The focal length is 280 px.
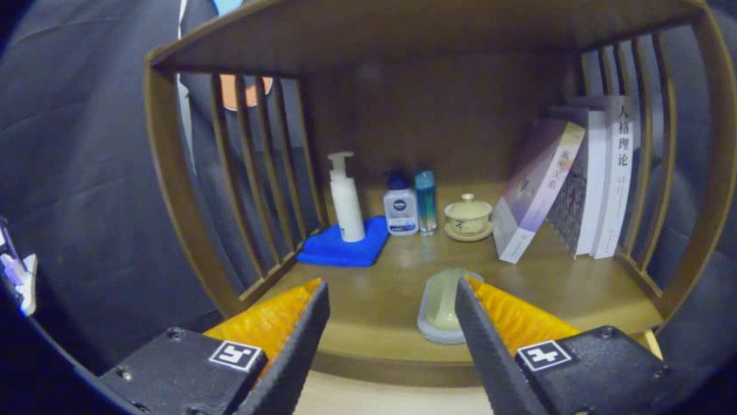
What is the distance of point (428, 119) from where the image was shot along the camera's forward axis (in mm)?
463

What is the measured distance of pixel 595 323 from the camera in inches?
8.00

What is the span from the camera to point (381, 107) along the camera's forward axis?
478mm

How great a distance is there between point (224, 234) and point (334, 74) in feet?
3.12

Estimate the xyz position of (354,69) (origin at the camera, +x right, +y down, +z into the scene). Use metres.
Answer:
(-0.030, -0.287, 0.456)

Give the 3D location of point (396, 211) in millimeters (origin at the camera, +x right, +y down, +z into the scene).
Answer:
(50, 9, 504)

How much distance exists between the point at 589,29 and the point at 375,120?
0.41 metres

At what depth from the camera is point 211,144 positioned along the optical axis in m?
0.97

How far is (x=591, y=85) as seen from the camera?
11.88 inches

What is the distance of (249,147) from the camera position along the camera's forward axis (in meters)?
0.39

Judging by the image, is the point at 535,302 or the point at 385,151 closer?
the point at 535,302

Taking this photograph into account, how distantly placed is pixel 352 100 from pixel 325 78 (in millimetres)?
76

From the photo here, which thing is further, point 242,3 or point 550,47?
point 242,3

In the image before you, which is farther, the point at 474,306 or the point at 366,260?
the point at 366,260

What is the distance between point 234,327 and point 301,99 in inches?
19.90

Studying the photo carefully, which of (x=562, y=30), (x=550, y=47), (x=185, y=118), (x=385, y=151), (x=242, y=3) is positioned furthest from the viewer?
(x=185, y=118)

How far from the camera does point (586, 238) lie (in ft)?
1.02

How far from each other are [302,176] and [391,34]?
1.164ft

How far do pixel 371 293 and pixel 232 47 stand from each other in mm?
389

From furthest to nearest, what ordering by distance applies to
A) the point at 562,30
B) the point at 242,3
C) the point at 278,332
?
the point at 242,3, the point at 562,30, the point at 278,332

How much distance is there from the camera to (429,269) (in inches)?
15.89

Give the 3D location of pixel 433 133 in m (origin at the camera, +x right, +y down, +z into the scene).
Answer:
(0.114, -0.148, 0.472)

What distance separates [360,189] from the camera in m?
0.56
